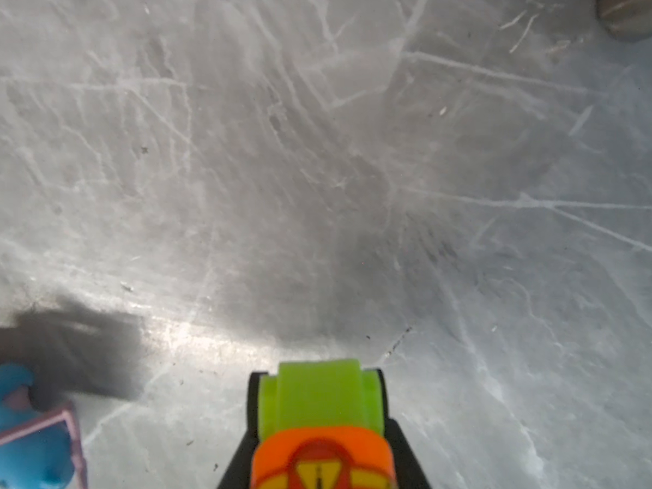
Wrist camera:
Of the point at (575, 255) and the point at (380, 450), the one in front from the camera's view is the point at (380, 450).
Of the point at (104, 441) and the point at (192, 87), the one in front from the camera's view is the point at (192, 87).
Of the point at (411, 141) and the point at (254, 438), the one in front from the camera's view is the point at (254, 438).
